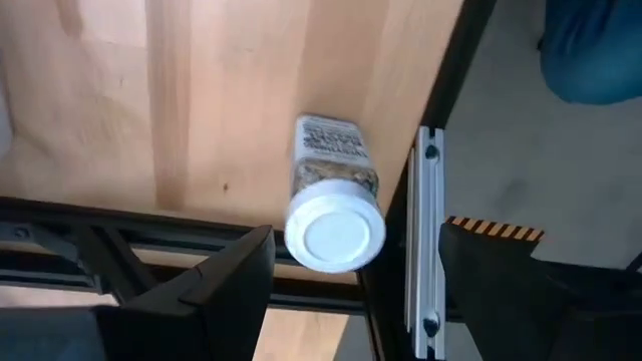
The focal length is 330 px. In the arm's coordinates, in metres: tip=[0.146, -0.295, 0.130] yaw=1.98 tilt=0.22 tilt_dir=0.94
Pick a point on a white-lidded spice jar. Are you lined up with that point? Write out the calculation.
White-lidded spice jar: pixel (335, 225)
Where the gripper would land: (339, 188)
Error right in the picture ≈ -0.002 m
Error up in the picture ≈ -0.013 m
Picture right, in the arm's axes = (cos(yaw), sin(yaw)) = (cos(1.98), sin(1.98)) = (-0.398, 0.917)
Picture up, in the arm's axes = (-sin(yaw), cos(yaw)) = (-0.917, -0.398)
Move = error right × picture right + error up × picture up = -0.002 × (-0.398, 0.917) + (-0.013) × (-0.917, -0.398) = (0.013, 0.003) m
New position = tip + move = (0.146, -0.295) + (0.013, 0.003) = (0.159, -0.292) m
Length of the move = √(0.013² + 0.003²) = 0.013 m
Lined up (within 0.02 m)? 0.013 < 0.02, so yes
